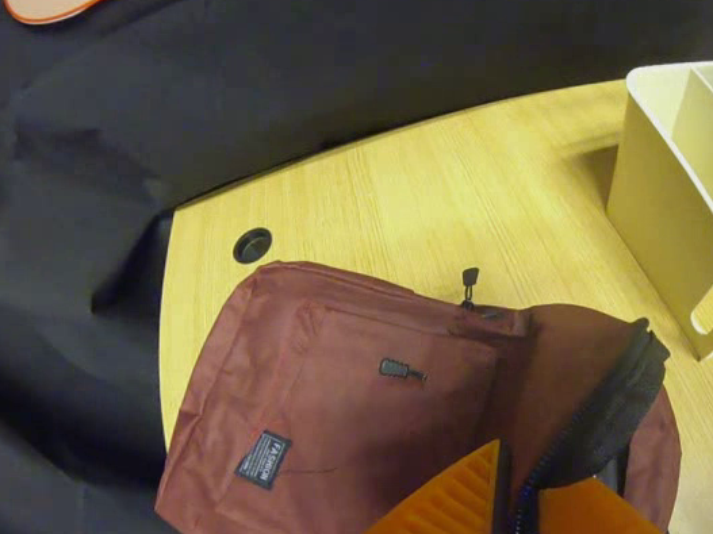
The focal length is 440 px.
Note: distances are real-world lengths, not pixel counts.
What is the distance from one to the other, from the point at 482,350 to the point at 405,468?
12.2cm

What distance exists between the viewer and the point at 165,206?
1.989ft

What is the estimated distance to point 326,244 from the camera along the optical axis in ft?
1.681

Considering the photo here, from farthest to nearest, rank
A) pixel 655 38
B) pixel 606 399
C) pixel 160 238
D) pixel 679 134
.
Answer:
pixel 160 238
pixel 655 38
pixel 679 134
pixel 606 399

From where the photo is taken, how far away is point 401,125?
57.2 cm

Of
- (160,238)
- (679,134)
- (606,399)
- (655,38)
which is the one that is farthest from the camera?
(160,238)

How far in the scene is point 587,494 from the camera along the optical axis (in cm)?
9.0

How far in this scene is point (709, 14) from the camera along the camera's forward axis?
1.149 feet

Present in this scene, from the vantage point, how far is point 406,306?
1.143 ft

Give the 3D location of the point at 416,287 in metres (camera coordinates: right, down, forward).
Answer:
(0.061, 0.024, 0.441)

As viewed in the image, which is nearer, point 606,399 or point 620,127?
point 606,399

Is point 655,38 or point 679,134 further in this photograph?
point 655,38

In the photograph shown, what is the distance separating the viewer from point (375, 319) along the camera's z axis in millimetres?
355

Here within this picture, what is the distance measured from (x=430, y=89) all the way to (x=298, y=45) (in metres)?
0.188

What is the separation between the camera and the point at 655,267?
33.8 centimetres

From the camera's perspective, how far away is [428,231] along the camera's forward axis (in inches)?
18.73

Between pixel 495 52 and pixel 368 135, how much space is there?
217mm

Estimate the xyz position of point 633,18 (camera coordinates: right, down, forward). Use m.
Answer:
(0.313, -0.376, 0.382)

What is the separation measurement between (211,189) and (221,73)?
234mm

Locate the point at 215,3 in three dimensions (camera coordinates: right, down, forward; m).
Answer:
(-0.166, -0.280, 0.333)

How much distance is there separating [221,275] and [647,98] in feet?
1.730

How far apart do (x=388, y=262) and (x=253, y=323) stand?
0.170 m

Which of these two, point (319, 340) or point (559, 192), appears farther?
point (559, 192)
